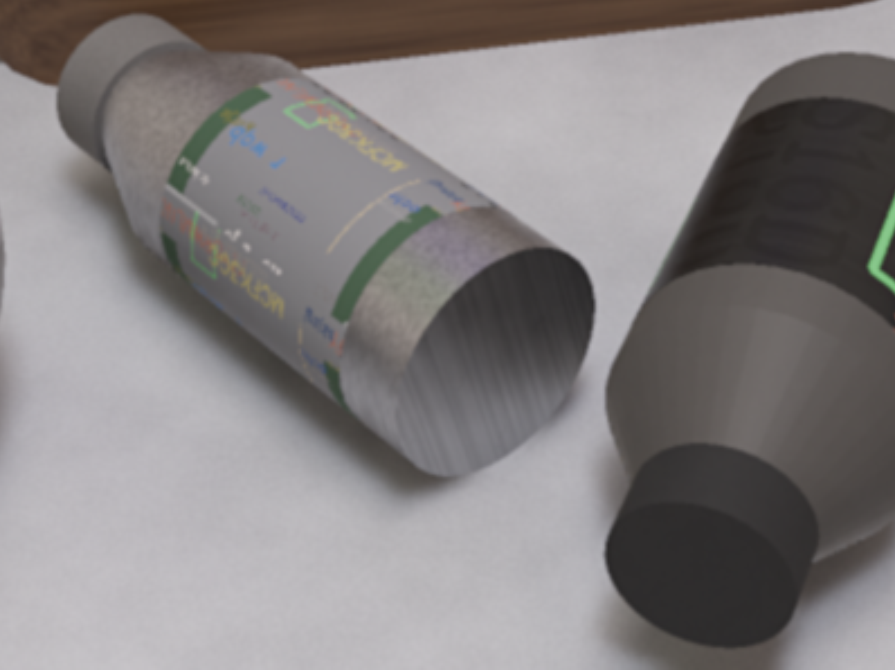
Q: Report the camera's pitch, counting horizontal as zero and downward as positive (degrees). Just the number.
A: 41
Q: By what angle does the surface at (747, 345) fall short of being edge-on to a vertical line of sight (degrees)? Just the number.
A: 58
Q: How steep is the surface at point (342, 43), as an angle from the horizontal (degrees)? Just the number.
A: 90
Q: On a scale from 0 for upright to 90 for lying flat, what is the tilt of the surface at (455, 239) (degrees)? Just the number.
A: 88
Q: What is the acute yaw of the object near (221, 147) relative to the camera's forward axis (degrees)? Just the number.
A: 37
